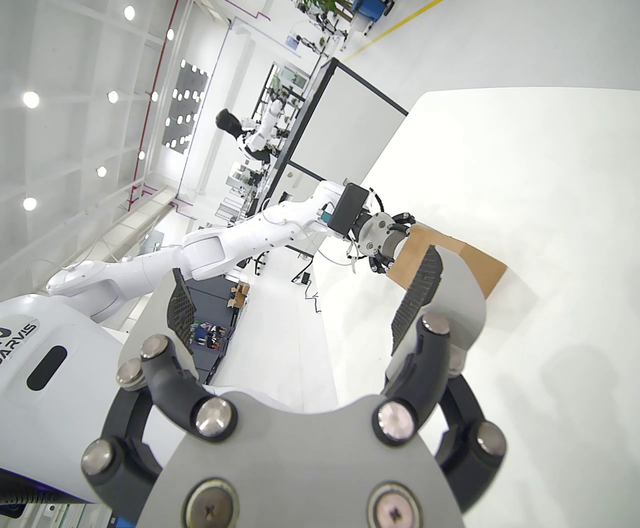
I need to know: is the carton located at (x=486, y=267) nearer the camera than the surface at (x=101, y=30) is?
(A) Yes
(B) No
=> A
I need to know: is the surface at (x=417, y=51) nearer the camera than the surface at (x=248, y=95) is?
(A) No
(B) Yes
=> B
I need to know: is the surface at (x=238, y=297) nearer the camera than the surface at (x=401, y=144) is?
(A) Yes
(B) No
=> B
